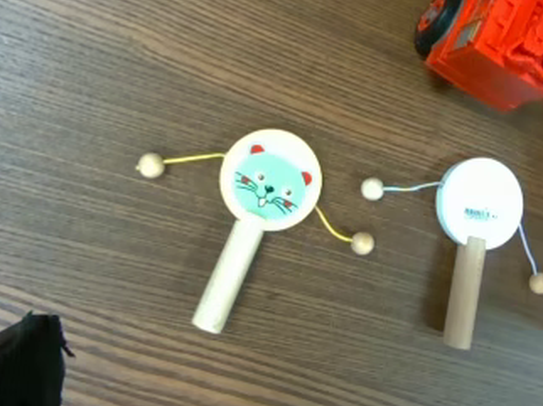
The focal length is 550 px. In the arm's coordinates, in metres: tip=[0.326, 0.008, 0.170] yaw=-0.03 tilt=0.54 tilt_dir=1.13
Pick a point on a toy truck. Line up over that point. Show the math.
Toy truck: pixel (499, 27)
Going straight down, the gripper lands at: (243, 232)
Offset right in the picture ≈ 0.103 m
Offset up in the picture ≈ 0.092 m
Picture right, in the arm's axes = (cos(yaw), sin(yaw)) = (cos(-0.03), sin(-0.03)) = (1.000, -0.030)
Picture up, in the arm's axes = (-sin(yaw), cos(yaw)) = (0.030, 1.000)
Move = offset right * picture right + offset up * picture up = 0.103 * (1.000, -0.030) + 0.092 * (0.030, 1.000) = (0.106, 0.089) m
Target = tip + move = (0.326, 0.008) + (0.106, 0.089) = (0.432, 0.097) m
Distance to move = sqrt(0.106^2 + 0.089^2) = 0.138 m
Already lined up (within 0.02 m)? 0.138 >= 0.02, so no
